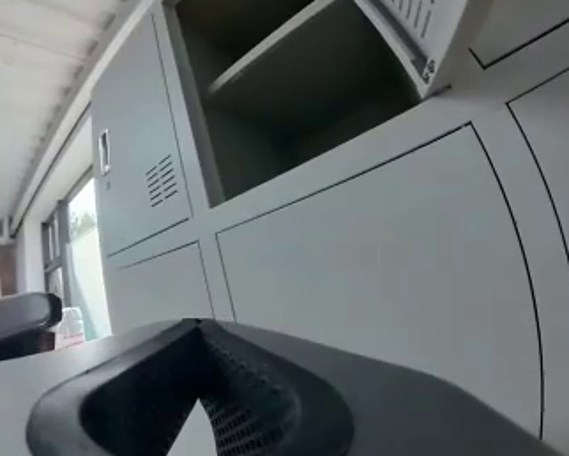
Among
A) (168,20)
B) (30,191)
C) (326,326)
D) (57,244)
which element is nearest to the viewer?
(326,326)

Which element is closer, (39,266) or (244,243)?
(244,243)

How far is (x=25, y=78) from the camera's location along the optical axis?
1056mm

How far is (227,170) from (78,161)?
7.469 ft

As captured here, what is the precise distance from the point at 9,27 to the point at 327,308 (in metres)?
1.95

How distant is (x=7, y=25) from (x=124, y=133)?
1.51m

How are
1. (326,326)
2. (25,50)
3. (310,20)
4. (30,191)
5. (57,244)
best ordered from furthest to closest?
(57,244)
(30,191)
(25,50)
(310,20)
(326,326)

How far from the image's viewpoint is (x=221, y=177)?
13.51 inches

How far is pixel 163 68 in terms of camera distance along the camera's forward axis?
35.0cm

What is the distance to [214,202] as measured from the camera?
31.0 cm

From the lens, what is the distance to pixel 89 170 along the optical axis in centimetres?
199.5

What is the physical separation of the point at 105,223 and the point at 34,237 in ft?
12.06

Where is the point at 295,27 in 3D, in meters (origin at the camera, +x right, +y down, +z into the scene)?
(0.027, -0.238, 0.276)

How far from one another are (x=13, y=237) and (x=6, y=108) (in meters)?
2.91

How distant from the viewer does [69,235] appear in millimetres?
2321

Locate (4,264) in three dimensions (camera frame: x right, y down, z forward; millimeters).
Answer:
(-4148, 745, 2672)

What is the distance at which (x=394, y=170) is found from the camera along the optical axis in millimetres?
208

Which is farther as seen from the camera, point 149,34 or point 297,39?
point 149,34

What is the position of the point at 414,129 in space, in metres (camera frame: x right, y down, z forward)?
(0.103, -0.072, 0.199)

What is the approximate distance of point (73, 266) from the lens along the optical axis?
2.27 meters

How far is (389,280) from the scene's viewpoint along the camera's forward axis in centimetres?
21.3

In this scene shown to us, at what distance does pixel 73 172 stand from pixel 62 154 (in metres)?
0.30
